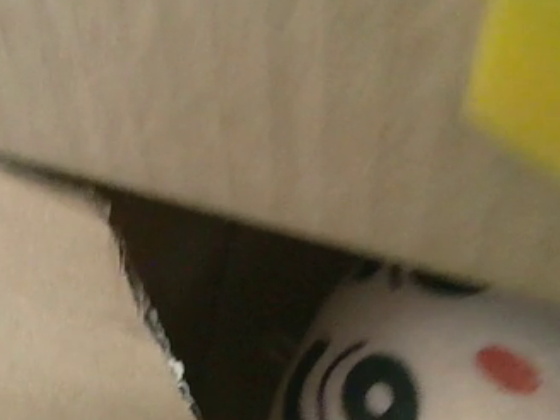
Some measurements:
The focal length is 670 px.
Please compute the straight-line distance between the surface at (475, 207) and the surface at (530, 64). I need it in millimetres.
29 millimetres.

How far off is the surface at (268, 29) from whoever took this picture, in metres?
0.076 metres.

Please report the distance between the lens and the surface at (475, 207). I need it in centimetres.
8.1 centimetres.

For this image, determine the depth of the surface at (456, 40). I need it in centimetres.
6.8 centimetres.

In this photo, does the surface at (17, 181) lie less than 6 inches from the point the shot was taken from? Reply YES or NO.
YES.

